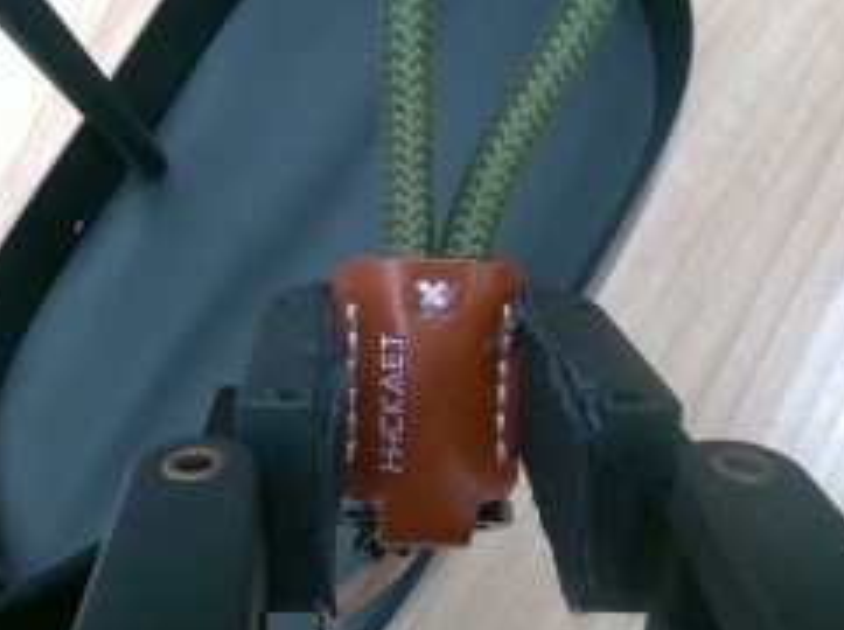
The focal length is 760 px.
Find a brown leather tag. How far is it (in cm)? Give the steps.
Position in the image: (422, 309)
Edge pixels: (427, 260), (427, 544)
Apparent span = 544 - 260 = 284 px
Physical span ≈ 3.6 cm
Distance = focal length · physical span / apparent span = 760 · 3.6 / 284 = 9.6 cm
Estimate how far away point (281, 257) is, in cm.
24.8
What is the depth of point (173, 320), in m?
0.248
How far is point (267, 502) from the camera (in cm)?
8.1
